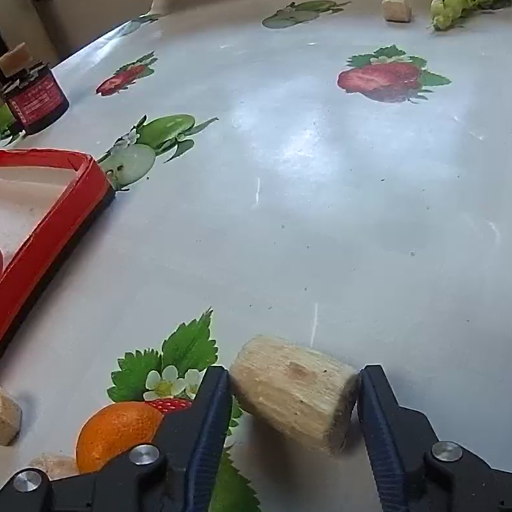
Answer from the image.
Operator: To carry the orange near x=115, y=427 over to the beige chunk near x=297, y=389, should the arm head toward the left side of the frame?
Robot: No.
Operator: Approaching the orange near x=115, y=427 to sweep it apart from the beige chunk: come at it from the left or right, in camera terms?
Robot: Right.
